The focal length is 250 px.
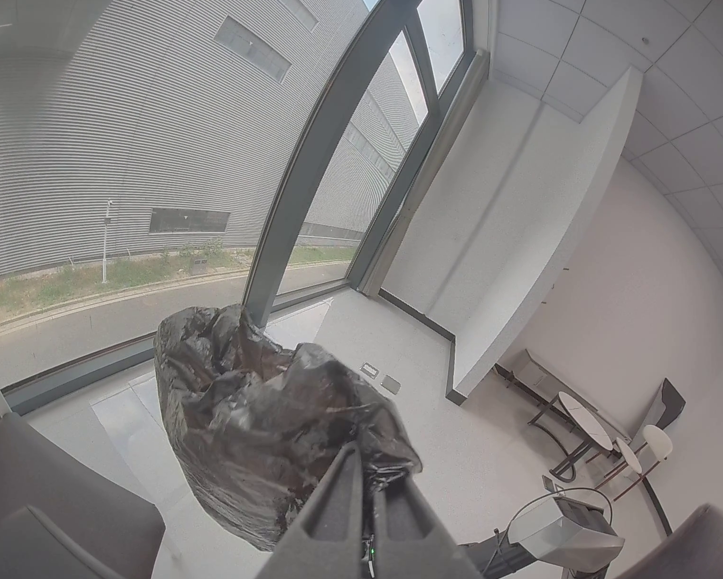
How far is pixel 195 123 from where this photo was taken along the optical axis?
648mm

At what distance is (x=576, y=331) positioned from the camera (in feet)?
7.063

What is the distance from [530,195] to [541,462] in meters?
2.527

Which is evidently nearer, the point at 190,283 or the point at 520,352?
the point at 190,283

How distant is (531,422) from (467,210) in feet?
7.401

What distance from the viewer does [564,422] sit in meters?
2.147

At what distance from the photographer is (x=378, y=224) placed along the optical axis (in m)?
2.565

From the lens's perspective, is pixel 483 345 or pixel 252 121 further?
pixel 483 345

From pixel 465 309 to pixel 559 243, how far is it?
154.5 cm

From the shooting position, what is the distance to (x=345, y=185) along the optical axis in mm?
1716

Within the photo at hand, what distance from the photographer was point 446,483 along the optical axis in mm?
945

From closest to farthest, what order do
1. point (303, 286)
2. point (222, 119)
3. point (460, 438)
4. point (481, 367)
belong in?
point (222, 119), point (460, 438), point (481, 367), point (303, 286)

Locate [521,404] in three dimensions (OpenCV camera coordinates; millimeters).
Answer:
(1700, 1173, 2122)

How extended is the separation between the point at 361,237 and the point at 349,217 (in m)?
0.508

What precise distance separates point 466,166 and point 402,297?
163.5 centimetres

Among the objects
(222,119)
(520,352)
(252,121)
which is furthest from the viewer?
(520,352)

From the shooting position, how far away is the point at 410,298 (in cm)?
287.6

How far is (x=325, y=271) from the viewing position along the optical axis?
2.228 metres

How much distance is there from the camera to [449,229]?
8.530 feet

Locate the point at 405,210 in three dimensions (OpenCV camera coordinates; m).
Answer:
(0.454, -0.827, 2.492)

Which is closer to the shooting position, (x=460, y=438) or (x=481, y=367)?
(x=460, y=438)

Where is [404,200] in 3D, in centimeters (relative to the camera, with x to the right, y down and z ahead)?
(44.0, -91.7, 245.6)

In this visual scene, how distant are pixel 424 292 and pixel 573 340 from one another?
183.7 centimetres
